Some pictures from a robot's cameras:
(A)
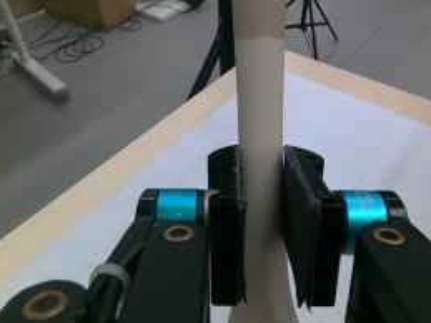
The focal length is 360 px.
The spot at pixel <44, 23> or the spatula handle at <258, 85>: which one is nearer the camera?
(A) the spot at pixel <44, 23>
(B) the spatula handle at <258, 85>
B
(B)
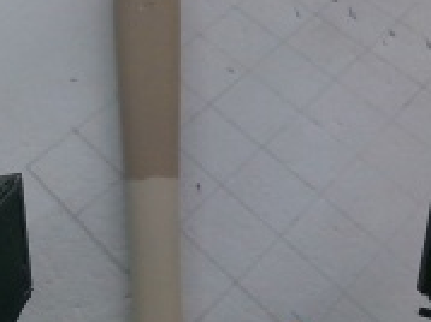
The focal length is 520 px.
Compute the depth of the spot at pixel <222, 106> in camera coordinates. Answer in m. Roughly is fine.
0.2 metres
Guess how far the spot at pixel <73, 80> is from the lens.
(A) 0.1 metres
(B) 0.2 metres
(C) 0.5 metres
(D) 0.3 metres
B
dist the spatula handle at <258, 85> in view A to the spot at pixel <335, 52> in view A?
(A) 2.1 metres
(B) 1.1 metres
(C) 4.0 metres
A
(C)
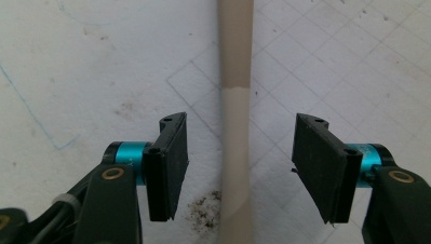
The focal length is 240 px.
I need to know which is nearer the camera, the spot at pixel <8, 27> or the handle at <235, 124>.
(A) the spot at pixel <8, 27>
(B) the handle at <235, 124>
B
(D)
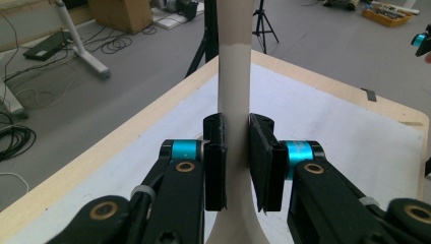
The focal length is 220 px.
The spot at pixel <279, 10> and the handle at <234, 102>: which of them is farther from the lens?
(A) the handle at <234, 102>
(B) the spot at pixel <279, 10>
B
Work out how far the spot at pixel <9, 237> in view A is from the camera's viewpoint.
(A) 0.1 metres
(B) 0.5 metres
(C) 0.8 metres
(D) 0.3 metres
B
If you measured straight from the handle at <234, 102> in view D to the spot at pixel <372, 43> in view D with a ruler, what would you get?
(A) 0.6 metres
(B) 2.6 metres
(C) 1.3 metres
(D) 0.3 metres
B
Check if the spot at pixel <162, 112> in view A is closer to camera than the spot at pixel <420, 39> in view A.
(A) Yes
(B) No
A
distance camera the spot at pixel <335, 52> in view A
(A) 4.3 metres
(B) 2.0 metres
B
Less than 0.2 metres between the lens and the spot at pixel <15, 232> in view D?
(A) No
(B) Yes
A
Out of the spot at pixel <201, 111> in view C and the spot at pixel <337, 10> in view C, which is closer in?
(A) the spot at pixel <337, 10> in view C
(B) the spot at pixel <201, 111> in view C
B
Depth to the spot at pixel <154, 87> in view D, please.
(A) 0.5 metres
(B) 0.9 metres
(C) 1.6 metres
C
